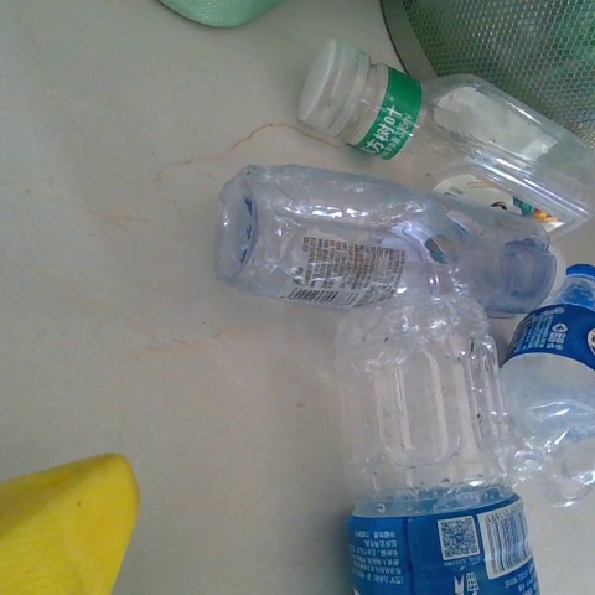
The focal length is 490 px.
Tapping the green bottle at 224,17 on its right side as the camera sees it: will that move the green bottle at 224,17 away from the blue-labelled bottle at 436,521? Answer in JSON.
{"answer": "yes"}
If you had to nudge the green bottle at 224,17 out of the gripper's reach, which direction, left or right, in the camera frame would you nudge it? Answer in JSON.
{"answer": "left"}
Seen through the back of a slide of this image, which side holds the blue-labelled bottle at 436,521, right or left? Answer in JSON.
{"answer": "left"}
